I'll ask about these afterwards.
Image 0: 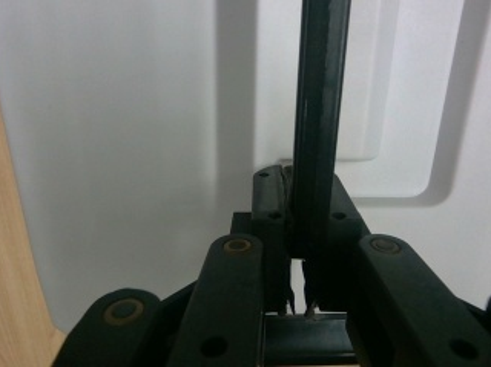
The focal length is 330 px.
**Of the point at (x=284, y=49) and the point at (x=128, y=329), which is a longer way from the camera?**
The point at (x=284, y=49)

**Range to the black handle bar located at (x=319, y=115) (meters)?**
0.073 m

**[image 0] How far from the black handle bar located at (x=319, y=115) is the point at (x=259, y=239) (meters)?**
0.033 m

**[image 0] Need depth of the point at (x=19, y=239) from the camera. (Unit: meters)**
0.275 m

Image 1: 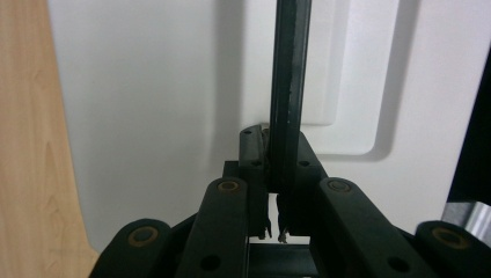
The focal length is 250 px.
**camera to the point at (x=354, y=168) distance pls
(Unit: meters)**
0.176 m

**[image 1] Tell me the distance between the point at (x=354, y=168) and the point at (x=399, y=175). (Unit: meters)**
0.033 m

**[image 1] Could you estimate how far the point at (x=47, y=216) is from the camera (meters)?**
0.335 m

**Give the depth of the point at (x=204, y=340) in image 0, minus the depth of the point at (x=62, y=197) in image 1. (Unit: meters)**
-0.276 m

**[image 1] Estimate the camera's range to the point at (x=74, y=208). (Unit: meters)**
0.332 m

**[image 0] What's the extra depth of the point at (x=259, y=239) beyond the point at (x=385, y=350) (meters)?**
0.021 m

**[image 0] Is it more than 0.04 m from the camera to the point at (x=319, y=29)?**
Yes

